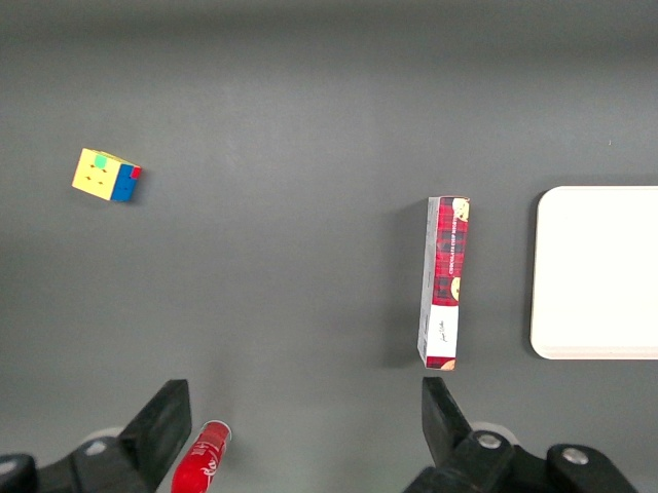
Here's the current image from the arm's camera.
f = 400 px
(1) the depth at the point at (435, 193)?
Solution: 60.1 centimeters.
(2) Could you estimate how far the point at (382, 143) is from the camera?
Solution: 59.4 centimeters.
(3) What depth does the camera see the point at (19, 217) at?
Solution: 61.7 centimeters.
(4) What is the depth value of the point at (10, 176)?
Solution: 61.0 centimeters.
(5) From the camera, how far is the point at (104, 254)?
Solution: 62.0 centimeters.
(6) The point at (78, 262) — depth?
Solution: 62.3 centimeters.
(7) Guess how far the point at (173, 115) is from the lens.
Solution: 59.6 centimeters.
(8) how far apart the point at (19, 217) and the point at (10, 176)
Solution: 6.3 centimeters.
